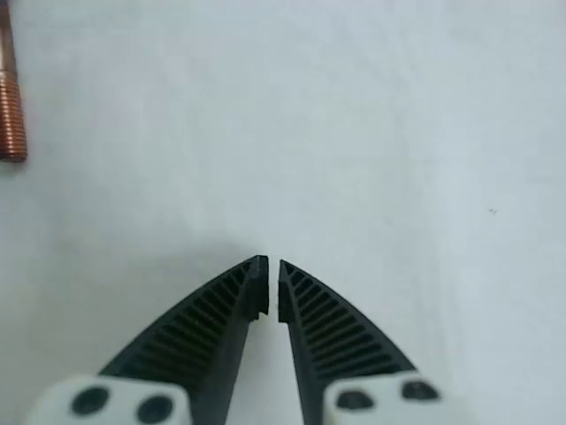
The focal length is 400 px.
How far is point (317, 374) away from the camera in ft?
0.274

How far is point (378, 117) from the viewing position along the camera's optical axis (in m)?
0.147

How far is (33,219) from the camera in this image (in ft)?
0.457

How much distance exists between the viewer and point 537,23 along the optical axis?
0.507 ft

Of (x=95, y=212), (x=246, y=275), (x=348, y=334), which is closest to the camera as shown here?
(x=348, y=334)

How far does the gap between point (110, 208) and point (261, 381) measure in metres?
0.079

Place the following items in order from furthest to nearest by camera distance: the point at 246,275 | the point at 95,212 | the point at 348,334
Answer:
the point at 95,212 → the point at 246,275 → the point at 348,334

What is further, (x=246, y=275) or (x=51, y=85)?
(x=51, y=85)

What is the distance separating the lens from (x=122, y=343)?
136 millimetres

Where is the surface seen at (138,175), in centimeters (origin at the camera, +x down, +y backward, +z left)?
(-1.3, -14.2, 5.4)

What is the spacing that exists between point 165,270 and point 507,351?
4.81 inches

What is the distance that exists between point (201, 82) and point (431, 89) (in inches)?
3.36

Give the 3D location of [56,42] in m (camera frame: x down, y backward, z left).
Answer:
(-0.063, -0.147, 0.086)

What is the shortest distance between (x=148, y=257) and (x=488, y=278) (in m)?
0.120

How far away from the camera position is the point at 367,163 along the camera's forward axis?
0.476ft

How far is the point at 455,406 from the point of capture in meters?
0.073

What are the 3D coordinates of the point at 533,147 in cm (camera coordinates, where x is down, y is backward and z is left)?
(-2.4, -14.9, -9.0)

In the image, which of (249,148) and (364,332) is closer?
(364,332)

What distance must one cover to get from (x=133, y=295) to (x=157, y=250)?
17 mm

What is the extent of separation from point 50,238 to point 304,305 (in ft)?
0.309

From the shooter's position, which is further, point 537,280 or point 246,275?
point 537,280

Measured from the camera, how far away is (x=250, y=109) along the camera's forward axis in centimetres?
14.6

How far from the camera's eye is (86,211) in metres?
0.140
